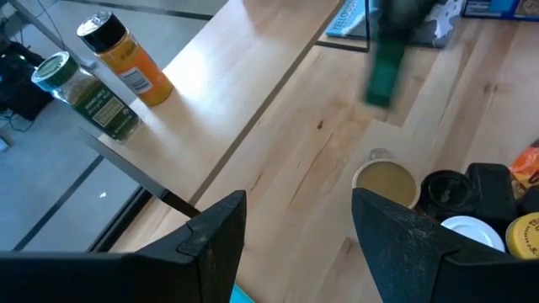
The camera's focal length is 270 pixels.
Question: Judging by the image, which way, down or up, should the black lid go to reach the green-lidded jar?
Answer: down

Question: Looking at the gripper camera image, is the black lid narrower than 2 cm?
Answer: No

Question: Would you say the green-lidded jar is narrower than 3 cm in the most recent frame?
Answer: No

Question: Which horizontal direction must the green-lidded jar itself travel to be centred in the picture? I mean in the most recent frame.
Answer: right

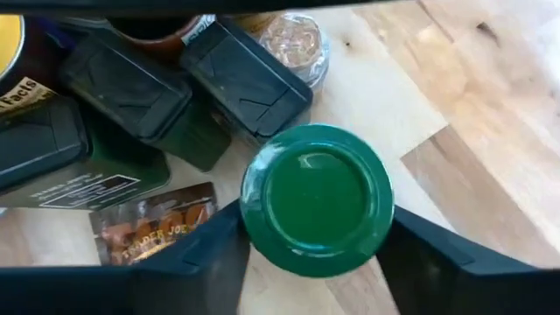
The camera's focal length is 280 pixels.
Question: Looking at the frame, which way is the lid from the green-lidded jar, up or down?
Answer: down

